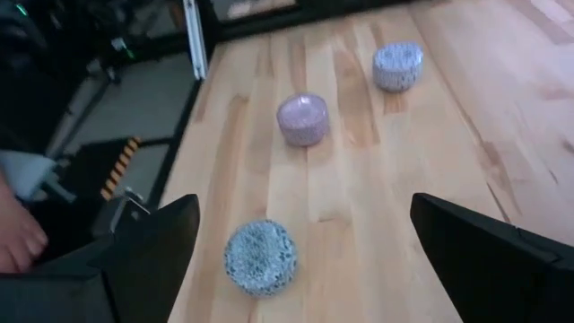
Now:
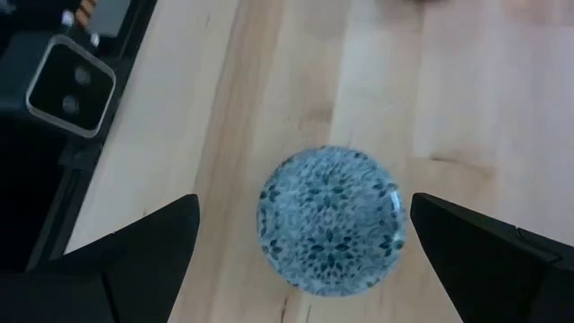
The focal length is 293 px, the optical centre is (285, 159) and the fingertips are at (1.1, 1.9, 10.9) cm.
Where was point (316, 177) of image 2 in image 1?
[249, 234]
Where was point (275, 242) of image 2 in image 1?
[232, 267]
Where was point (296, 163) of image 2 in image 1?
[240, 230]
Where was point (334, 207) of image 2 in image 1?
[258, 245]
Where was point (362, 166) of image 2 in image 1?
[269, 225]
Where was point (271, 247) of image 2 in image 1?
[230, 270]
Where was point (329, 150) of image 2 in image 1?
[255, 221]
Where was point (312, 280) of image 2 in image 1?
[250, 280]
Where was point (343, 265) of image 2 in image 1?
[263, 270]
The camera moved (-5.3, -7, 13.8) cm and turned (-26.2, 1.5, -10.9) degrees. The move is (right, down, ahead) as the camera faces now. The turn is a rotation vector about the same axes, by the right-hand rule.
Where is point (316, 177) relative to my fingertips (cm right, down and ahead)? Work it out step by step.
In image 1: (249, 234)
Lens distortion: small
With the camera's turn undone = (249, 234) rotated by (26.2, -1.5, 10.9) degrees = (241, 89)
Parallax in y = 89 - 177 = -88 px
Pixels from centre = 89 - 159 = -70 px
Depth = (focal length · move down - pixels from centre · move ahead) / parallax = (293 · (-7) - (-70) · 13.8) / (-88) = (-2051 - (-966)) / (-88) = -1085 / (-88) = 12.3 cm
Right of the camera = (x - centre x) · depth / focal length = (316 - 285) · 12.3 / 293 = 1.3 cm
Down from the camera = (y - centre y) · depth / focal length = (177 - 159) · 12.3 / 293 = 0.8 cm
From the fingertips = (right, down, depth) - fingertips = (1.3, 0.8, 12.3) - (1.1, 1.9, 10.9) = (0.2, -1.1, 1.4) cm
Between the fingers? no
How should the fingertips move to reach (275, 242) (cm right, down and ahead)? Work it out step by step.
In image 1: (232, 267)
Lens distortion: small
With the camera's turn undone = (232, 267) rotated by (26.2, -1.5, 10.9) degrees = (221, 117)
Parallax in y = 117 - 242 = -125 px
Pixels from centre = 117 - 159 = -42 px
Depth = (focal length · move down - pixels from centre · move ahead) / parallax = (293 · (-7) - (-42) · 13.8) / (-125) = (-2051 - (-579.6)) / (-125) = -1471.4 / (-125) = 11.8 cm
Right of the camera = (x - centre x) · depth / focal length = (275 - 285) · 11.8 / 293 = -0.4 cm
Down from the camera = (y - centre y) · depth / focal length = (242 - 159) · 11.8 / 293 = 3.3 cm
From the fingertips = (right, down, depth) - fingertips = (-0.4, 3.3, 11.8) - (1.1, 1.9, 10.9) = (-1.5, 1.4, 0.9) cm
Between the fingers? maybe
